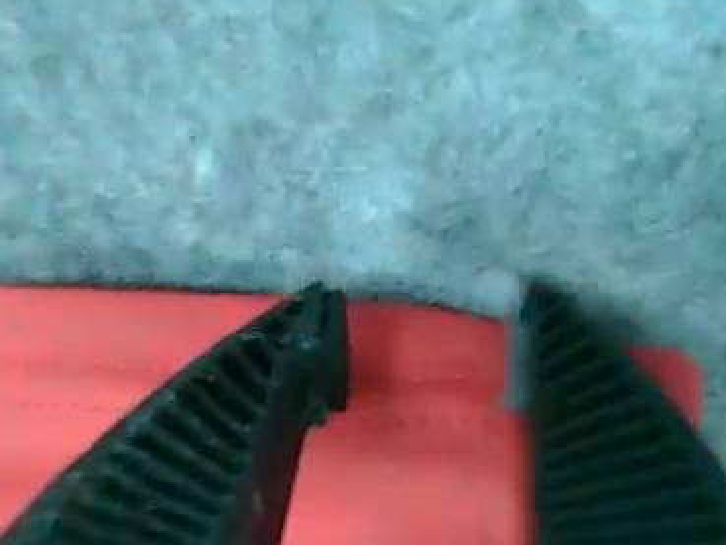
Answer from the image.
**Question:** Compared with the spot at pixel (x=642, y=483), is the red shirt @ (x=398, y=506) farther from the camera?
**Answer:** Yes.

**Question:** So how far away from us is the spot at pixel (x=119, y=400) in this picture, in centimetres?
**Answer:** Estimated at 14.5 centimetres.

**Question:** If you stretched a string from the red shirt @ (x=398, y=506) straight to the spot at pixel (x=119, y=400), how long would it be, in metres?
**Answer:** Estimated: 0.048 metres.

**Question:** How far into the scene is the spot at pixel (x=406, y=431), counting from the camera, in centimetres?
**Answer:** 14.2 centimetres, roughly.

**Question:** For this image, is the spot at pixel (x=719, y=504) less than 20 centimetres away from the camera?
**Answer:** Yes.

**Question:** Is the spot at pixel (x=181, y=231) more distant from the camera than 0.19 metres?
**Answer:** No.

